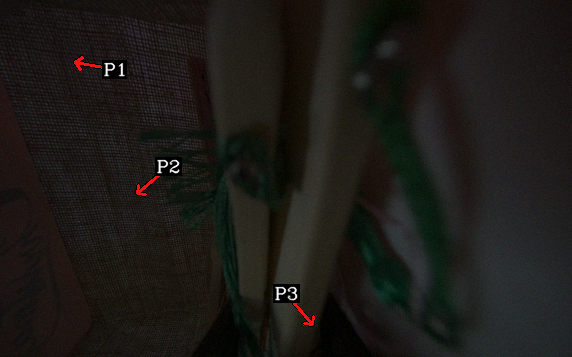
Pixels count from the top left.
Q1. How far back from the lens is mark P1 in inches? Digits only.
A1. 8.2

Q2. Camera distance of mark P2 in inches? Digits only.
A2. 9.6

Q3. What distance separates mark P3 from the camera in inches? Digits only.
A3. 2.9

